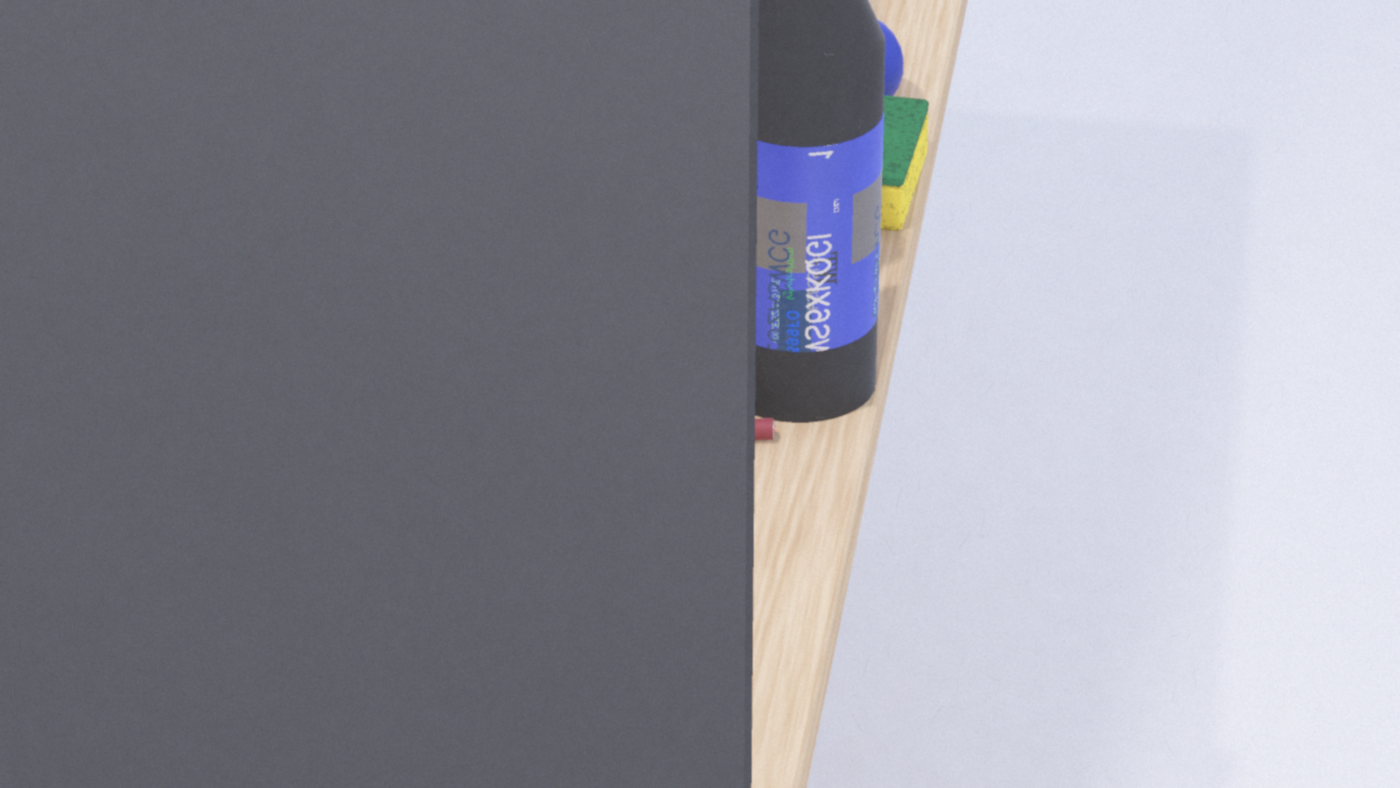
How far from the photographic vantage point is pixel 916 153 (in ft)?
6.755

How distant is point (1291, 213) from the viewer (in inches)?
128.96

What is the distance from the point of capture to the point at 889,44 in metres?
2.115

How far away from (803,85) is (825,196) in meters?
0.059

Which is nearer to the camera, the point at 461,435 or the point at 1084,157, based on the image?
the point at 461,435

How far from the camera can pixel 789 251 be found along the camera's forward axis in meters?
1.828

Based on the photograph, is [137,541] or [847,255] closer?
[137,541]

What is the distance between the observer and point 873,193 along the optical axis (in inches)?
72.18

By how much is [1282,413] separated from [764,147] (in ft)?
4.212

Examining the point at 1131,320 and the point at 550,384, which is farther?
the point at 1131,320

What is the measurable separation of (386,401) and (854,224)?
0.587 m

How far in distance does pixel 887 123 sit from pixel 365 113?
2.864 feet

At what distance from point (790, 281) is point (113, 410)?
59.5 cm

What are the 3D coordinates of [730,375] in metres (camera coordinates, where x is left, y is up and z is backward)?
(-0.010, 0.006, -1.250)

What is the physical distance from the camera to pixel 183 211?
4.094ft

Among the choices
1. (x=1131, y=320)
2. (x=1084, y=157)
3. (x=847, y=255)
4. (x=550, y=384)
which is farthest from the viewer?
(x=1084, y=157)

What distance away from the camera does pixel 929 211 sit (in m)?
3.278

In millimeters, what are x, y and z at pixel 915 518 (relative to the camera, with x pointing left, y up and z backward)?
(-159, -92, -2887)

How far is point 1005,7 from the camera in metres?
3.603

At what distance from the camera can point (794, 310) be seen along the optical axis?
6.050 ft

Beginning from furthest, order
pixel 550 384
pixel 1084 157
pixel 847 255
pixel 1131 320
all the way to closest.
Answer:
pixel 1084 157 → pixel 1131 320 → pixel 847 255 → pixel 550 384

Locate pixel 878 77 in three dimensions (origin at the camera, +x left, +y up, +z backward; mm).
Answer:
(-82, 146, -1803)

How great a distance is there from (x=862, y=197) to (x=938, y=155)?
1.545 m
